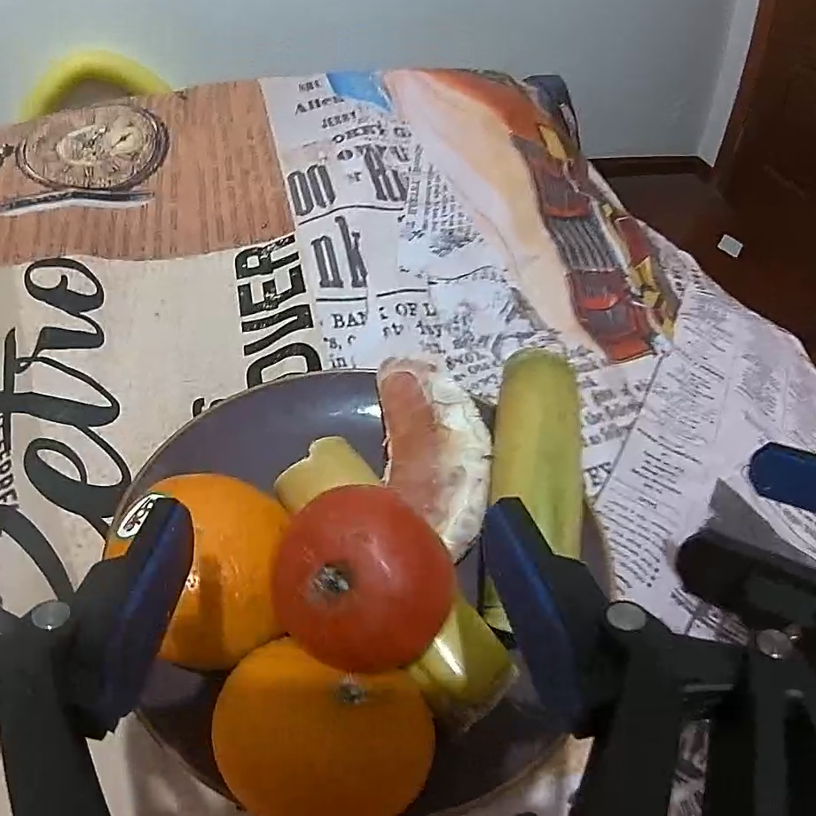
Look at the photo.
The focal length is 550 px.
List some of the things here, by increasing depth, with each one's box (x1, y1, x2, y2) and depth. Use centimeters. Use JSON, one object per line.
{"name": "red tomato", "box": [272, 484, 456, 673], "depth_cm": 12.2}
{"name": "green yellow banana", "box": [274, 436, 516, 734], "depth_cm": 14.3}
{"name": "orange fruit", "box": [105, 474, 289, 671], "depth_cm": 14.6}
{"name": "peeled grapefruit piece", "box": [377, 358, 492, 560], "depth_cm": 21.7}
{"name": "yellow ring", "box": [20, 51, 172, 121], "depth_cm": 90.6}

